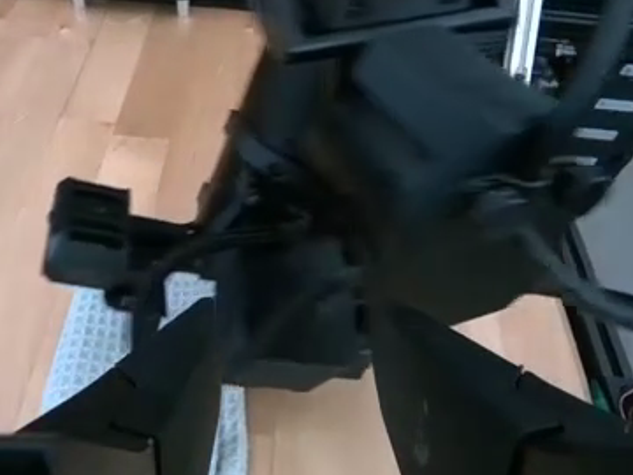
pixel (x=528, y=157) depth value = 6.4in
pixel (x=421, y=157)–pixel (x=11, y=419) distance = 10.4in
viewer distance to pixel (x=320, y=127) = 7.5in
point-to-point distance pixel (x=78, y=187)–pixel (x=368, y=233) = 6.0in
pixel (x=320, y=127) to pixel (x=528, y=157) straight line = 2.5in
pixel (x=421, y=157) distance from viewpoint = 6.4in
